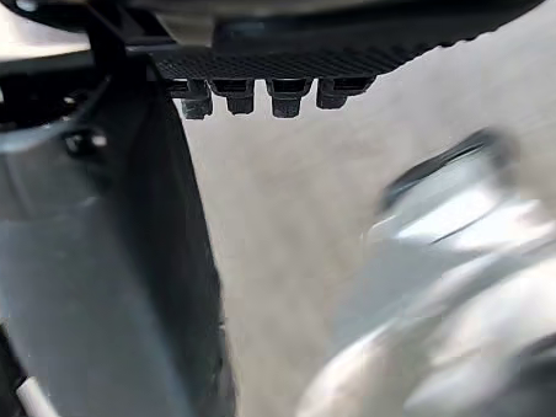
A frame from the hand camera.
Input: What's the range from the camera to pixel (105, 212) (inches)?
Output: 1.7 in from the camera.
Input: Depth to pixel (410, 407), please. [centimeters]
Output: Depth: 18.9 cm.
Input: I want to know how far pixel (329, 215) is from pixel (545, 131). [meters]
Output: I get 0.332 m.
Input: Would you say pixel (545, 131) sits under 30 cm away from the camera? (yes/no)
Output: No.
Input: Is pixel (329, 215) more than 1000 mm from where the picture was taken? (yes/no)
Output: No.
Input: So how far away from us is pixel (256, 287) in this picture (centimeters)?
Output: About 72.6 cm.
